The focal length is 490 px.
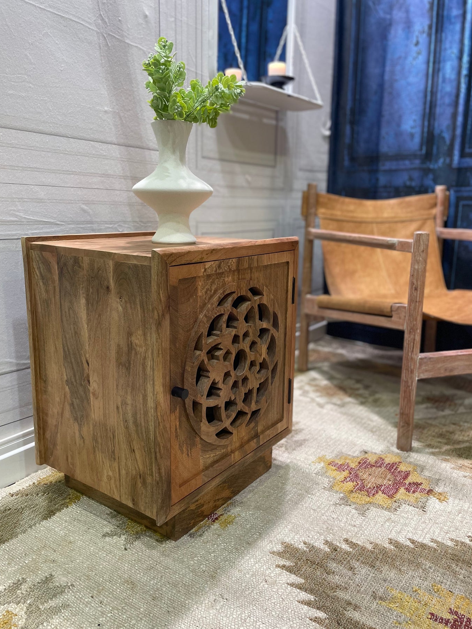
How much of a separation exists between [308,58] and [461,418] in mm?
1657

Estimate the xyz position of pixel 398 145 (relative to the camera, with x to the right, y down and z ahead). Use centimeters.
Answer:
(76, -79, 230)

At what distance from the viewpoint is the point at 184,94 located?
40.0 inches

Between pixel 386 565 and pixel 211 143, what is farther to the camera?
pixel 211 143

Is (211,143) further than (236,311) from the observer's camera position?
Yes

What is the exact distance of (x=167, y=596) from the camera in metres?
0.89

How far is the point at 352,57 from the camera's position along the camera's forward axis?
7.79ft

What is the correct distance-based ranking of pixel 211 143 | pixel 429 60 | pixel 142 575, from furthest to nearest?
pixel 429 60 → pixel 211 143 → pixel 142 575

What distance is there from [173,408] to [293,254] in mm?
506

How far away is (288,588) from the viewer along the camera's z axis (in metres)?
0.91

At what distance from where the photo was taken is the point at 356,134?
242 centimetres

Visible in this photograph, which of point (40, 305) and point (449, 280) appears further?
point (449, 280)

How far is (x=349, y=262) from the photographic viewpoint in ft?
6.79

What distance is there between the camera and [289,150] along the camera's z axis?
2216mm

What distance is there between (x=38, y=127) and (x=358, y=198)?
5.37ft

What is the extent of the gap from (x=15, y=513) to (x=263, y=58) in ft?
6.25

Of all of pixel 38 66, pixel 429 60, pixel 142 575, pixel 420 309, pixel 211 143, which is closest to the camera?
pixel 142 575

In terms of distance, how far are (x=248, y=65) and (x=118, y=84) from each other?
88 cm

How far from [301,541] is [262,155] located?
5.01 feet

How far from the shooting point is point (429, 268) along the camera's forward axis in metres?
2.03

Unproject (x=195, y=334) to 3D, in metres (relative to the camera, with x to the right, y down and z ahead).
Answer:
(-0.08, 0.04, 0.94)

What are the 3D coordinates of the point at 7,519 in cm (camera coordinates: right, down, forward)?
(-50, 45, 109)

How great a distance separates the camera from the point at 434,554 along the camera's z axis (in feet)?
3.30
